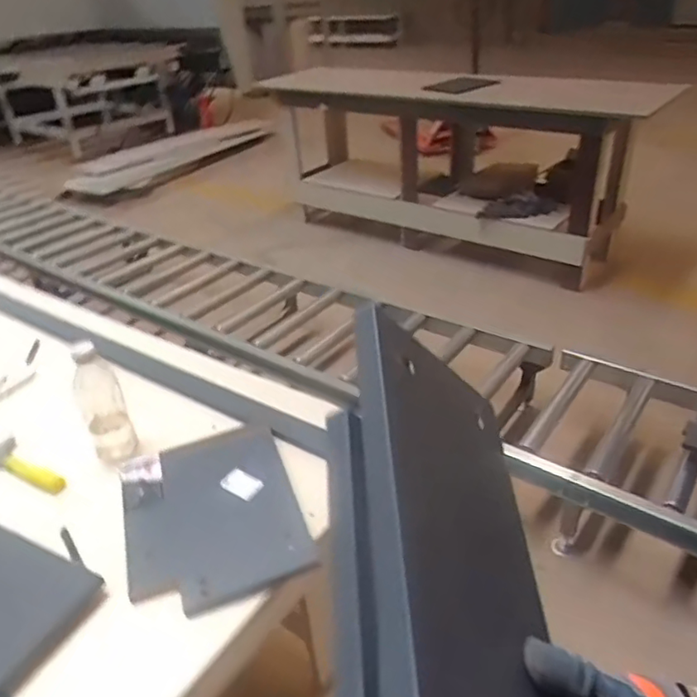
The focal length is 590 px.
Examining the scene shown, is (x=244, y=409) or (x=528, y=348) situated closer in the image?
(x=244, y=409)

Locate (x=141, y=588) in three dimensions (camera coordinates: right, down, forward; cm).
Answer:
(-29.5, 34.1, 83.7)

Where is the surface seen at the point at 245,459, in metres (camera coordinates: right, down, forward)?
(-0.178, 0.191, 1.015)

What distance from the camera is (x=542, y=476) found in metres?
1.593

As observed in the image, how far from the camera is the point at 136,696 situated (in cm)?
72.3

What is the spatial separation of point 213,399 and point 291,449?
23.5 centimetres

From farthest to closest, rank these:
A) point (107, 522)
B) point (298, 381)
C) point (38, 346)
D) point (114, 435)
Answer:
point (298, 381) → point (38, 346) → point (114, 435) → point (107, 522)

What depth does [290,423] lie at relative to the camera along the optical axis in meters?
1.123

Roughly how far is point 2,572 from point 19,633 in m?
0.105

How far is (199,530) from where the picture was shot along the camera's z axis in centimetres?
90.8

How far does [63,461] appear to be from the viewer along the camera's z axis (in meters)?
1.066

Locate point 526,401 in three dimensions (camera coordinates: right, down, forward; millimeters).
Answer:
(687, 206, 2267)

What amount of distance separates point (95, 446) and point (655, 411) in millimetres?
1648

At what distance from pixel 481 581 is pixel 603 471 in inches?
70.56

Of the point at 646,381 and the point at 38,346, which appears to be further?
the point at 646,381

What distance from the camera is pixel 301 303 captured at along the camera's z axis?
289.7cm

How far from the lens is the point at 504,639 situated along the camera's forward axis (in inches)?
16.17

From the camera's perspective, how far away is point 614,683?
351 millimetres

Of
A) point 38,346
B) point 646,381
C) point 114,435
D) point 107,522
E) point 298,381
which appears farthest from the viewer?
point 298,381

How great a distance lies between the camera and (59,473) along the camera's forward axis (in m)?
1.044

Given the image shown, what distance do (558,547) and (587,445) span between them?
1.412ft

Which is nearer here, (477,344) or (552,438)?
(552,438)

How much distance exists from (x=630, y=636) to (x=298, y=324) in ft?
5.774
